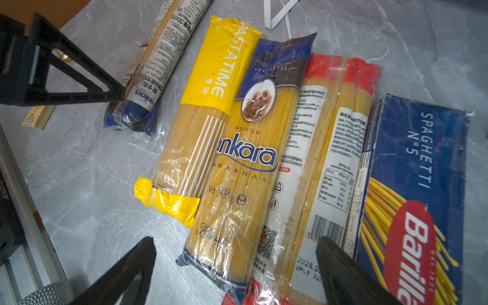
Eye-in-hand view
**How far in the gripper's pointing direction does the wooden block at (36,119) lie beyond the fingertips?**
About 22.0 cm.

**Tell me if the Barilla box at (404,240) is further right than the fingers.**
Yes.

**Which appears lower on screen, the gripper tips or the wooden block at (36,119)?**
The gripper tips.

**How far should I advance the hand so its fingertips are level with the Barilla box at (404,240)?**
About 2.1 cm.

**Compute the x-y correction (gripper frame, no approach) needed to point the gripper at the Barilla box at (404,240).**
12.4 cm right, 2.7 cm down.

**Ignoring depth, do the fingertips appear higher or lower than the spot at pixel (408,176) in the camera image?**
Lower.

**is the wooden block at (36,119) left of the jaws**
Yes.

